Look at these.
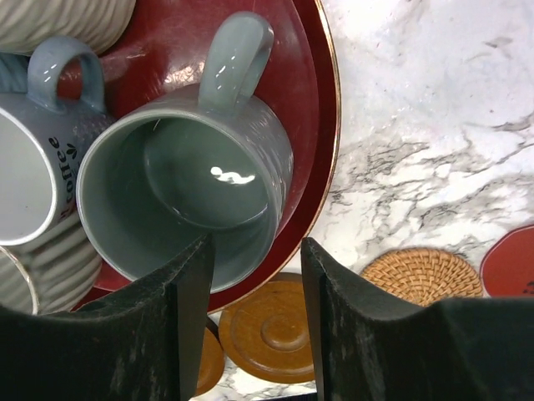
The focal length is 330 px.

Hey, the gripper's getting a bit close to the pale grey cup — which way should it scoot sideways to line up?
left
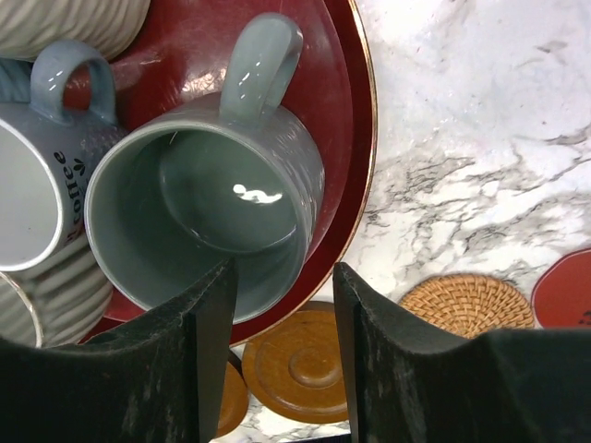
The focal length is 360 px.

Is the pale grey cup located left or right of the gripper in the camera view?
left
